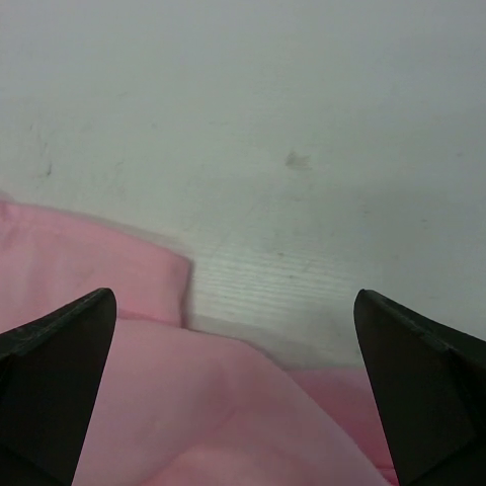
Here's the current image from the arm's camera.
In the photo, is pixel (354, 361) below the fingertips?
yes

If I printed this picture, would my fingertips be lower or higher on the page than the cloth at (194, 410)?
higher

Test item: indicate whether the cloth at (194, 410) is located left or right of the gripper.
left

